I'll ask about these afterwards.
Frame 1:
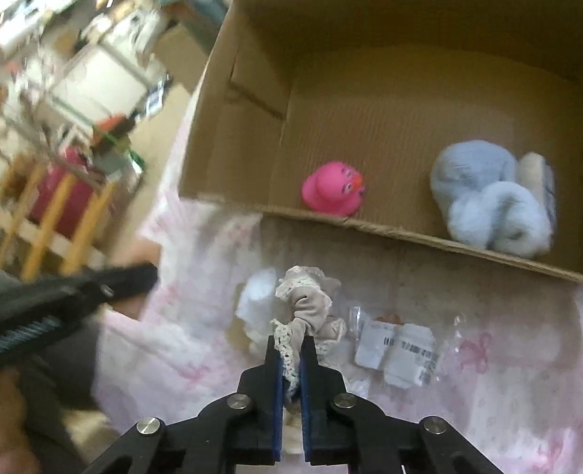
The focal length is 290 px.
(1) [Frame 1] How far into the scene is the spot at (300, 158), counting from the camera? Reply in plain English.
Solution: Around 25.2 cm.
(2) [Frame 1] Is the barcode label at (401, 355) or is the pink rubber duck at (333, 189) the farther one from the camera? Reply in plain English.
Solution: the pink rubber duck
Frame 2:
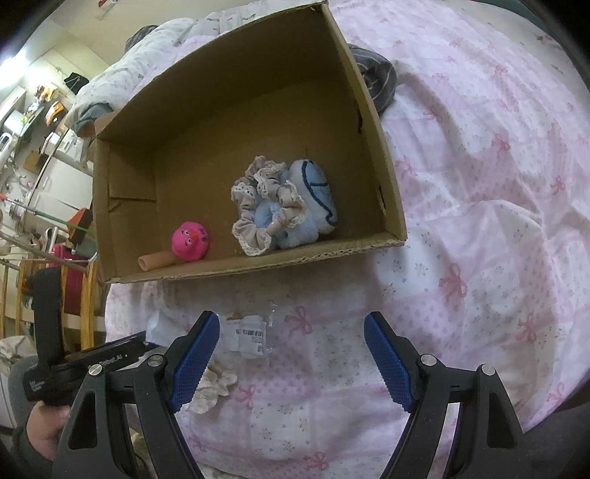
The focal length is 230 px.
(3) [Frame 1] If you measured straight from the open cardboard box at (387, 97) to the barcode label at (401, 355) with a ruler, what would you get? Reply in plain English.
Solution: Looks like 19.9 cm.
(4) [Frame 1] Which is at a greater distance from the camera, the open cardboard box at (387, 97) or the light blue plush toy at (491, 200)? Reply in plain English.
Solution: The open cardboard box is further away.
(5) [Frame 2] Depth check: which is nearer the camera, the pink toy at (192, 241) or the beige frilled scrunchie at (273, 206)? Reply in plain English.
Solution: Closer: the beige frilled scrunchie
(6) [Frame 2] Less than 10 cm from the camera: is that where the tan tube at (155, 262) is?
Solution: No.
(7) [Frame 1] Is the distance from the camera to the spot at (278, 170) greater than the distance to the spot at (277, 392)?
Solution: Yes.
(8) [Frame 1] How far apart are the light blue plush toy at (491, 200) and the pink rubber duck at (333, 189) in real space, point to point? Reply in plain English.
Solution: Just about 10.3 cm.
